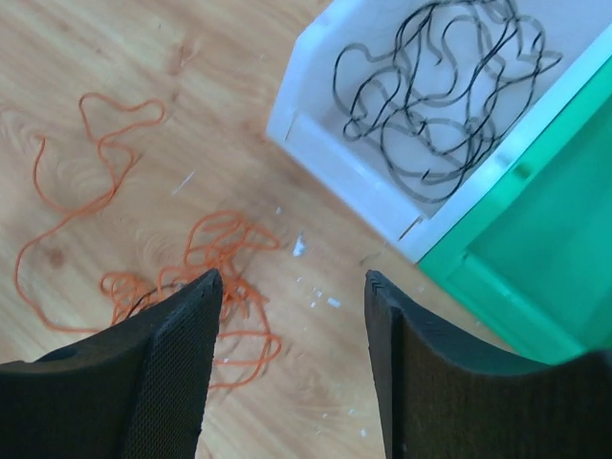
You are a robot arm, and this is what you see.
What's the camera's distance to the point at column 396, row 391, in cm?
approx. 9.7 cm

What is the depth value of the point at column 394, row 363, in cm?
approx. 10.0 cm

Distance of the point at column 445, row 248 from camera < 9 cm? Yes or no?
no

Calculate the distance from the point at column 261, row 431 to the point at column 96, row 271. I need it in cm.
approx. 15.5 cm

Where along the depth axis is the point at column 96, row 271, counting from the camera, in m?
approx. 0.285 m

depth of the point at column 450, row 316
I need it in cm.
approx. 25.1 cm

